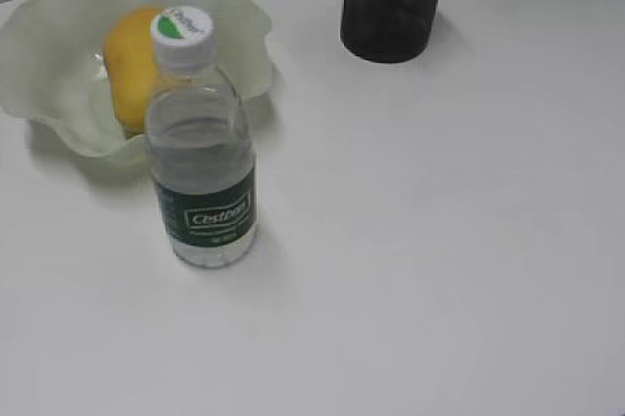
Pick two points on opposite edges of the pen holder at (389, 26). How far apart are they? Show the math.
True size ~ 7.5 cm
Opposite edges: (340, 31), (430, 31)
Size in pixels = 430 - 340 = 90 px
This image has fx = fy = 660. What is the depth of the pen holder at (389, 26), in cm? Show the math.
Distance from the camera = focal length * true size / size in pixels = 660 * 7.5 / 90 = 55.0 cm
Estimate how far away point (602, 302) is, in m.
0.433
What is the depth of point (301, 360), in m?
0.411
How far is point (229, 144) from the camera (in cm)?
36.8
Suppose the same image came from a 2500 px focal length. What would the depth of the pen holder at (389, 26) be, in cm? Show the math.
Distance from the camera = focal length * true size / size in pixels = 2500 * 7.5 / 90 = 208.3 cm
